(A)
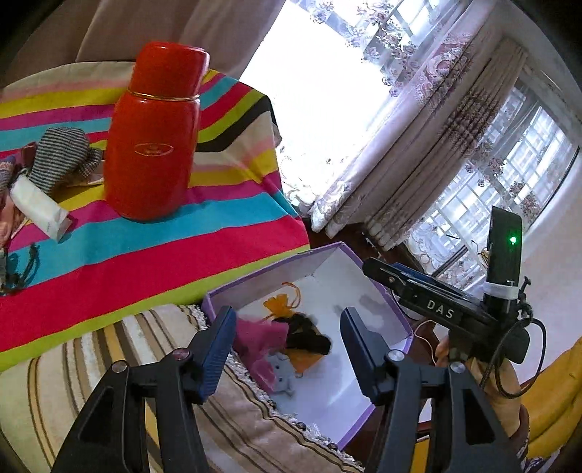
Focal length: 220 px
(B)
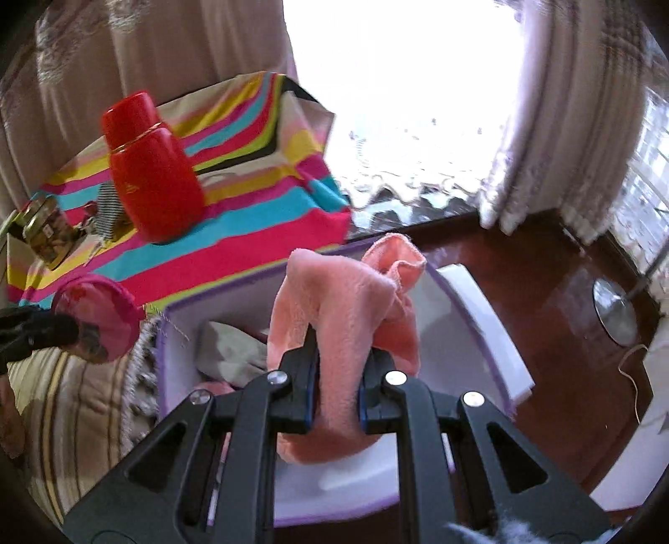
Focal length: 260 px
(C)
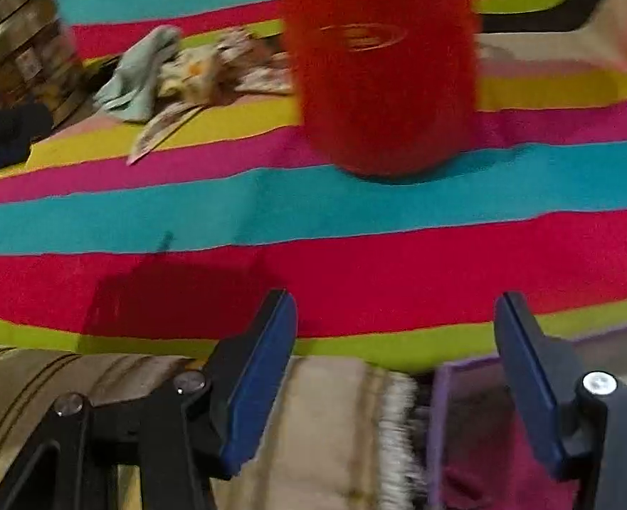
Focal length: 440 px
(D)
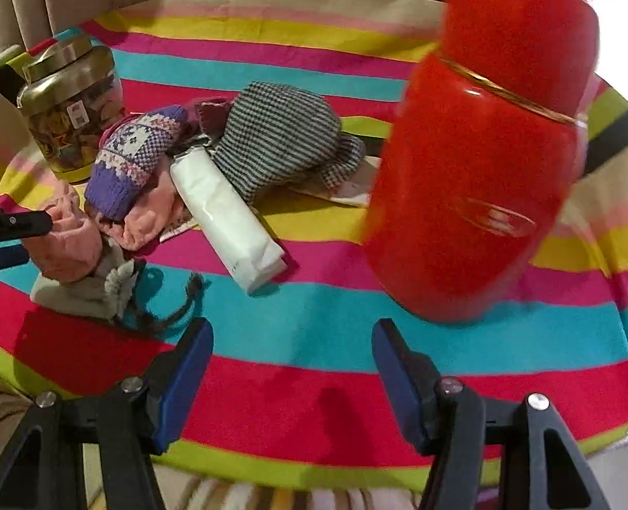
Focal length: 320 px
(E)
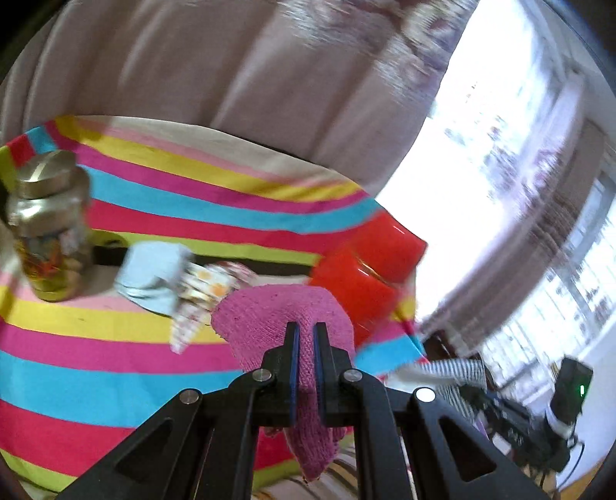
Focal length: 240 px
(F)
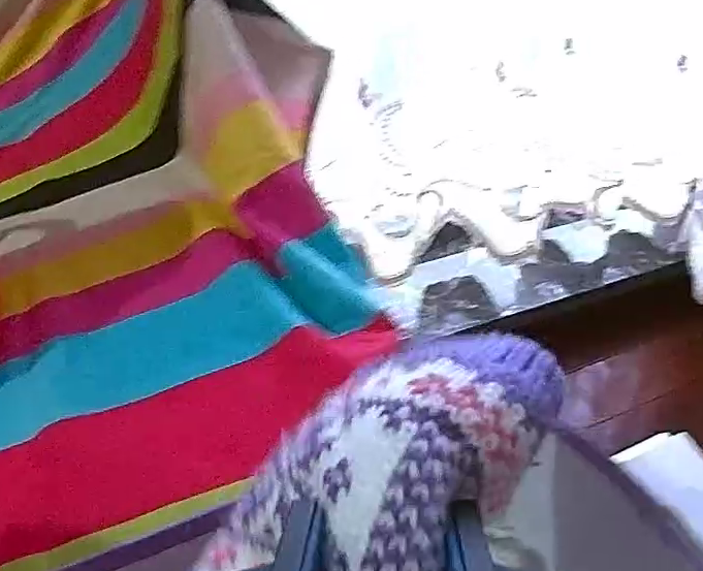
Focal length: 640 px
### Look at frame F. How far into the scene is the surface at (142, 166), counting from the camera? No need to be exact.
Estimated at 49 centimetres.

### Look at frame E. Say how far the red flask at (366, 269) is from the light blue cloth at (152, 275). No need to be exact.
Roughly 27 centimetres.

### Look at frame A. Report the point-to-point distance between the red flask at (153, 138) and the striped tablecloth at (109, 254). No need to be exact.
That's roughly 15 centimetres.

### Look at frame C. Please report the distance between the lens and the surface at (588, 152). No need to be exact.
It's roughly 27 centimetres from the lens.

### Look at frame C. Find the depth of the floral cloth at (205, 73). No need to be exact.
36 centimetres from the camera.

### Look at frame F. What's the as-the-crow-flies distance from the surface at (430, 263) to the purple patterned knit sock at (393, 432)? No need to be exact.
Approximately 107 centimetres.

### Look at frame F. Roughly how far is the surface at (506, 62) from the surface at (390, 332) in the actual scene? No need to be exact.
Straight line: 66 centimetres.

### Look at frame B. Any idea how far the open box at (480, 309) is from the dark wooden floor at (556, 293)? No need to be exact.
Somewhere around 106 centimetres.

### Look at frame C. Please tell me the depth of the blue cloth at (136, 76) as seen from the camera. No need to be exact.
I'd estimate 38 centimetres.

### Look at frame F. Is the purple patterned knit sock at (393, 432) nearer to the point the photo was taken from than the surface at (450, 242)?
yes

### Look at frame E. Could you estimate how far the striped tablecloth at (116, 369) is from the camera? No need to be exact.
19 centimetres, roughly.

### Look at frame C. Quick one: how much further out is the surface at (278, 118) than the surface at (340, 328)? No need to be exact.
The surface at (278, 118) is farther by 11 centimetres.

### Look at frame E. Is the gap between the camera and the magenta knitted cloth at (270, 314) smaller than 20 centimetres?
yes

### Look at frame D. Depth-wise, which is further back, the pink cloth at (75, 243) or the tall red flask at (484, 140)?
The pink cloth is deeper.

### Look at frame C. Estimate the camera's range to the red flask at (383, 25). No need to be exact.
Approximately 20 centimetres.

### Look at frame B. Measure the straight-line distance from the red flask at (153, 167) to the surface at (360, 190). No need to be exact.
Around 84 centimetres.

